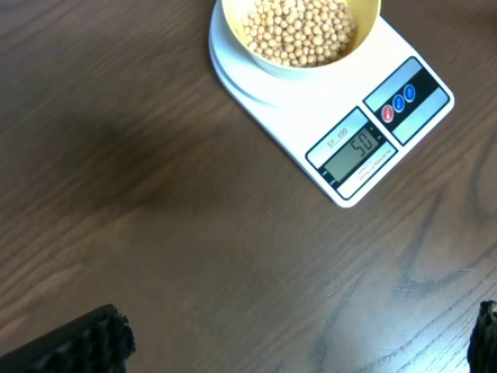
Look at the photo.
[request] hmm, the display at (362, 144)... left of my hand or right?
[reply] Right, I think.
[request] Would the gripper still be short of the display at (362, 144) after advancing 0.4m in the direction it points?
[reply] no
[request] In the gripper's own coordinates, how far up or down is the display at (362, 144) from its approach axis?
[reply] Move the gripper 0.025m down.
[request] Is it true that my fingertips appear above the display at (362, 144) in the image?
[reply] No.
